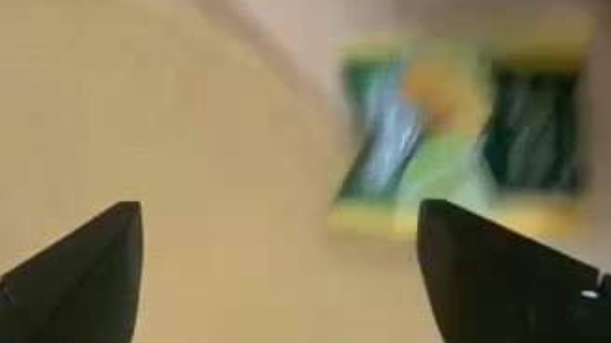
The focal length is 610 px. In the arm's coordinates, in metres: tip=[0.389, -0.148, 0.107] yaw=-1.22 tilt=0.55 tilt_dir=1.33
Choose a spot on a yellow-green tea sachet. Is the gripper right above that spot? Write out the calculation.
Yellow-green tea sachet: at (461, 135)
Going straight down, the gripper lands at: (416, 167)
Error right in the image ≈ 0.015 m
Error up in the image ≈ 0.012 m
Image right, in the arm's axes = (cos(yaw), sin(yaw)) = (cos(-1.22), sin(-1.22)) = (0.344, -0.939)
Image up, in the arm's axes = (-sin(yaw), cos(yaw)) = (0.939, 0.344)
Move = error right · image right + error up · image up = 0.015 · (0.344, -0.939) + 0.012 · (0.939, 0.344) = (0.016, -0.010) m
Goal = tip + move = (0.389, -0.148) + (0.016, -0.010) = (0.405, -0.158) m
Distance to move = √(0.016² + (-0.010)²) = 0.019 m
Lined up (within 0.02 m)? 0.019 < 0.02, so yes
